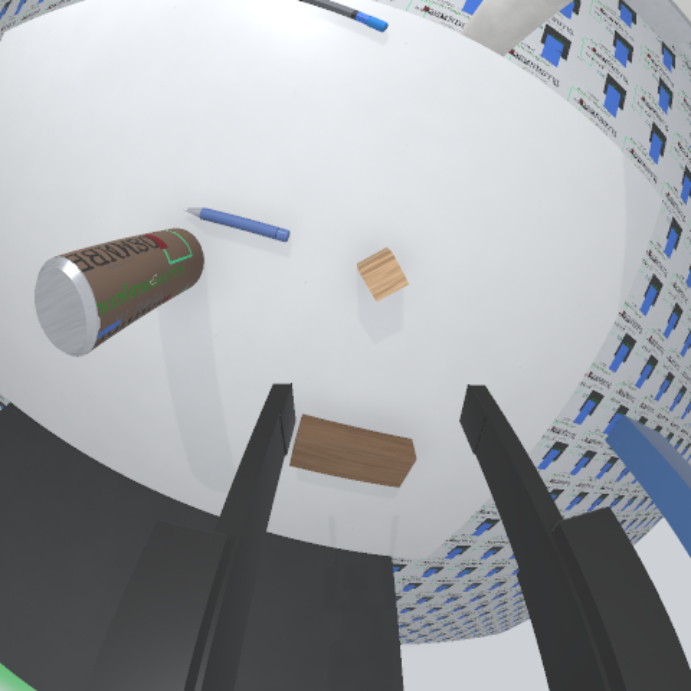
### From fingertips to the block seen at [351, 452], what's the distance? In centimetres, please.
approximately 18 cm

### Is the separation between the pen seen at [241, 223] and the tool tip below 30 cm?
yes

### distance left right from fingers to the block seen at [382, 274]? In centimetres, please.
1 cm to the right

